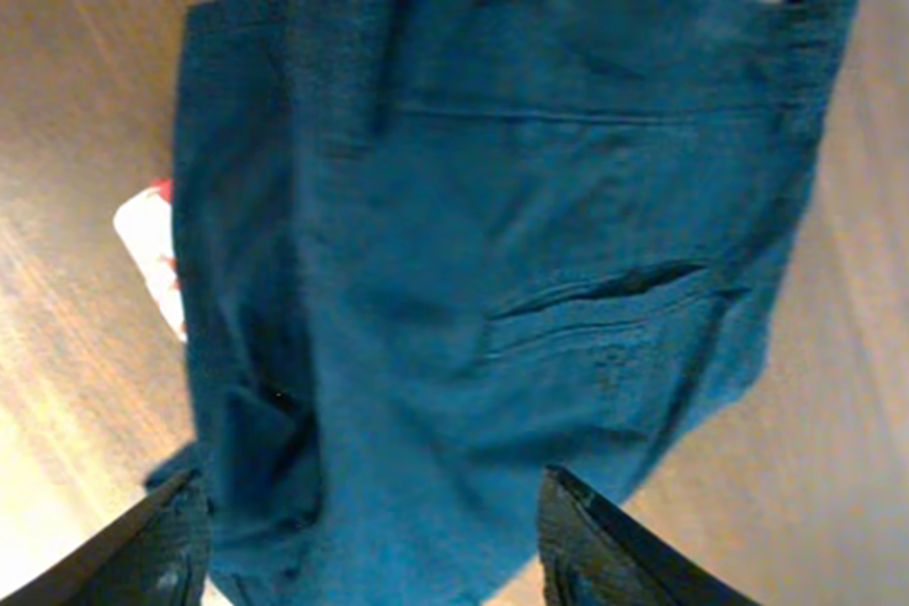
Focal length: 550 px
Need the left-right offset of the navy fabric located at 494,182 wrt the fingertips. Reply in plain English.
The lateral move that lines the hand up with the navy fabric located at 494,182 is 2.5 in to the right.
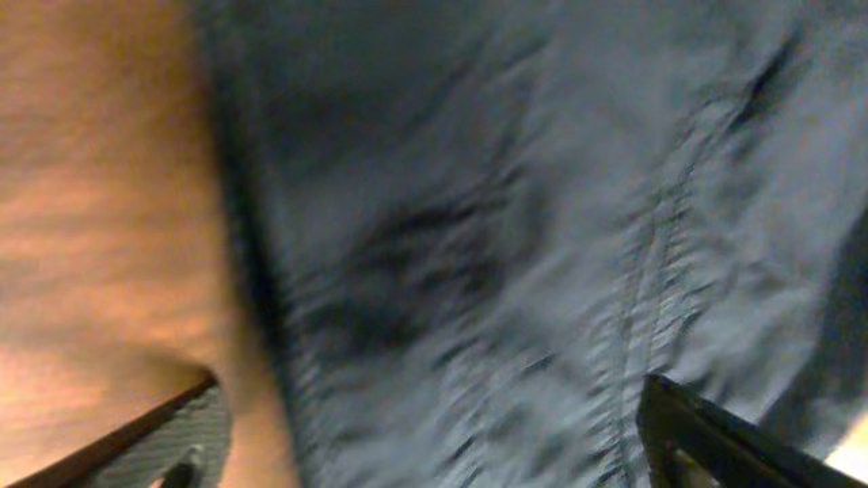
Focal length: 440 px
Need the left-right offset of the fabric located at 547,182 wrt the fingertips. Reply in plain English.
The lateral move that lines the hand up with the fabric located at 547,182 is 1.3 in to the right.
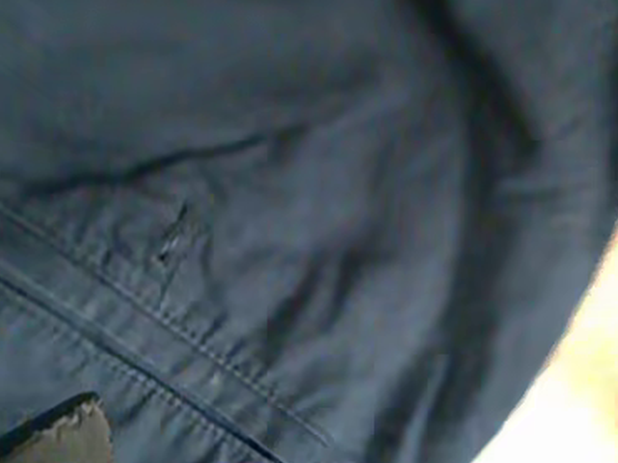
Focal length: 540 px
Need the left-right offset of the fabric located at 246,152 wrt the fingertips. Reply in plain English.
The lateral move that lines the hand up with the fabric located at 246,152 is 1.6 in to the left.
